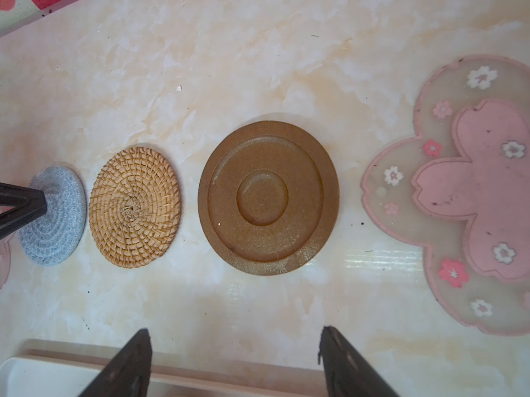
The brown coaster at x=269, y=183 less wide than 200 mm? Yes.
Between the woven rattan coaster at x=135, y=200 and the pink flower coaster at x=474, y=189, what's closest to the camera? Pretty sure it's the pink flower coaster.
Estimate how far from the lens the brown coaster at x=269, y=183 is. Around 187 mm.
